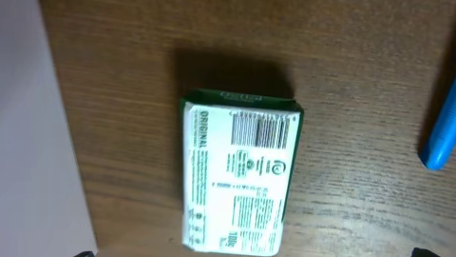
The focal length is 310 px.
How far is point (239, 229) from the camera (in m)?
0.16
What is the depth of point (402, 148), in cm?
16.8
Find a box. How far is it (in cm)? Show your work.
Location: (241, 127)
Edges: (183, 169), (290, 177)
Size in the image = √((290 − 183)² + (177 − 169)²) = 107 px
Physical size ≈ 5.2 cm
Depth = focal length × physical size / size in the image = 310 × 5.2 / 107 = 15.1 cm
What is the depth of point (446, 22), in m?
0.14
